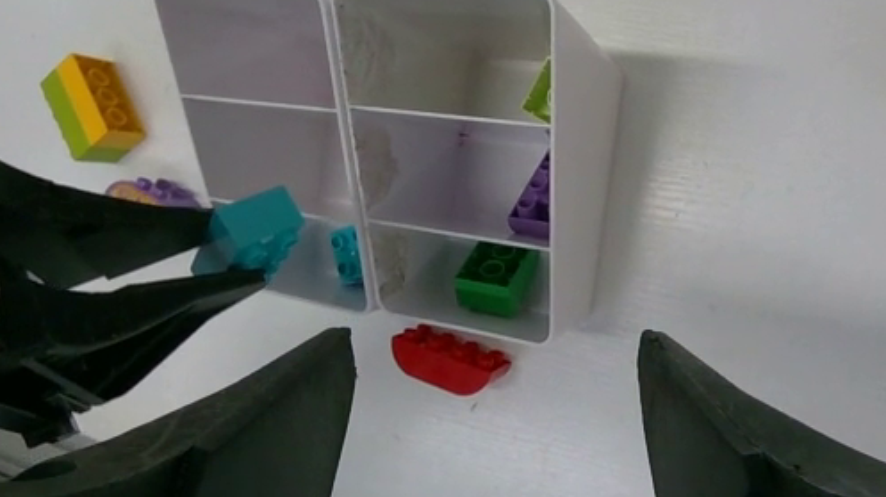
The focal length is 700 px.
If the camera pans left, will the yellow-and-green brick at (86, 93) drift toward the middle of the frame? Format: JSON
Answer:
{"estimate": "yes"}
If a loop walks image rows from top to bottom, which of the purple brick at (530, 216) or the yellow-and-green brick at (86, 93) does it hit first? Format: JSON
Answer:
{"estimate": "the yellow-and-green brick"}
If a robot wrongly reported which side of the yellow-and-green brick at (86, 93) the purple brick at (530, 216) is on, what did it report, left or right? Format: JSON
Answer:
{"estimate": "left"}
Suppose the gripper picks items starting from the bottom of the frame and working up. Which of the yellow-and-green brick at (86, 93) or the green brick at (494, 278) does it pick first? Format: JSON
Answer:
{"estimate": "the green brick"}
